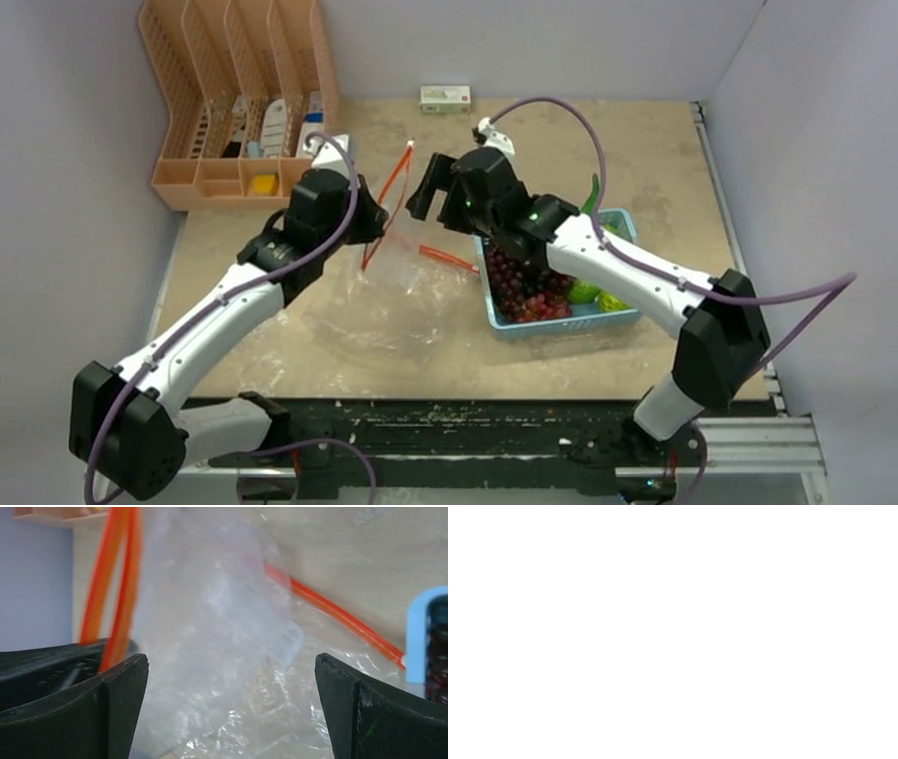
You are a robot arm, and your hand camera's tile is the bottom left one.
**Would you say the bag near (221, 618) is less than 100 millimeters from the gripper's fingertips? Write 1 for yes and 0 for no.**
0

